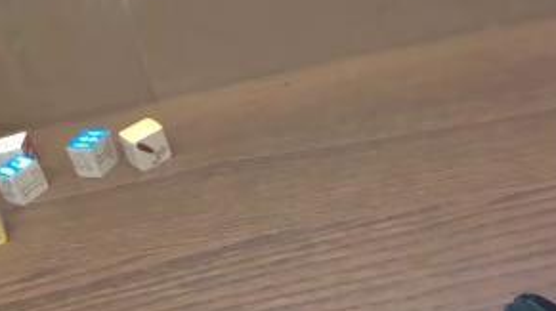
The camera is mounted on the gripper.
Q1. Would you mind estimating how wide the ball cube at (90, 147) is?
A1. 0.039 m

